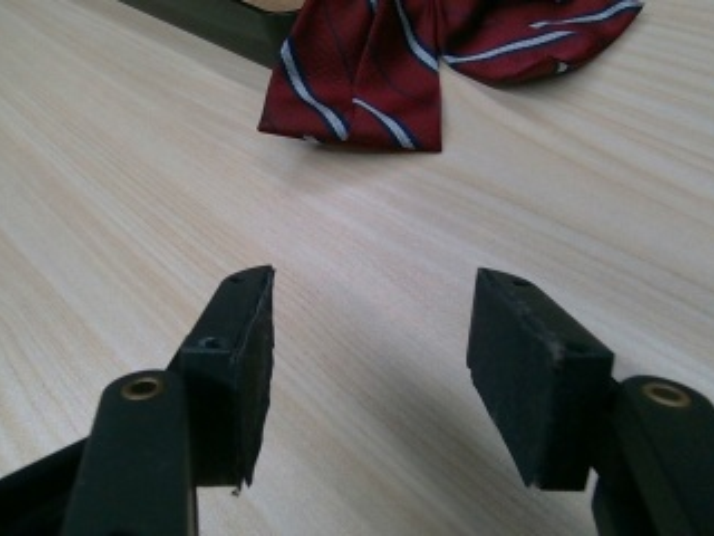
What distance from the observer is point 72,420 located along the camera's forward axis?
0.479 feet

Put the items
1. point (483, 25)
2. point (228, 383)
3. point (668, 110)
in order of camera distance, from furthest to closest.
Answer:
point (483, 25)
point (668, 110)
point (228, 383)

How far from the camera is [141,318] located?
6.29 inches

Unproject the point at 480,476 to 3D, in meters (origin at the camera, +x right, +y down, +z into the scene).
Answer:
(0.031, 0.053, 0.126)

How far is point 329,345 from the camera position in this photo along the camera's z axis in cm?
14.7

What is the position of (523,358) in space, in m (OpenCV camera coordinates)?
(0.026, 0.014, 0.079)

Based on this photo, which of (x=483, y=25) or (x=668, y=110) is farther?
(x=483, y=25)

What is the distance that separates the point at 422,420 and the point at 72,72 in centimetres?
22.8

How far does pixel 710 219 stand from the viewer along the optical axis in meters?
0.149

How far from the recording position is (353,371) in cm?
14.2

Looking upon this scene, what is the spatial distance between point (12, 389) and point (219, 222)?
8.9 cm

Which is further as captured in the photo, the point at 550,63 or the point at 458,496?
the point at 550,63

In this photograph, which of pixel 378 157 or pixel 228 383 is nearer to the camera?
pixel 228 383

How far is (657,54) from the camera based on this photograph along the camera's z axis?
0.180 meters

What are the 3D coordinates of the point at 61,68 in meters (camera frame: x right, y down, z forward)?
(-0.147, -0.099, 0.230)

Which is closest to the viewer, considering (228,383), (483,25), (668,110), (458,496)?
(228,383)

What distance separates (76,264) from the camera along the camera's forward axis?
0.174 m

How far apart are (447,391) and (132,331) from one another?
0.103 m

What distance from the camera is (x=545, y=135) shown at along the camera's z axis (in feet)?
0.560

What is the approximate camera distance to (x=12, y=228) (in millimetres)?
186

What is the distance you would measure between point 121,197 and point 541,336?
0.169m

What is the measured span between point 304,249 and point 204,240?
1.50 inches
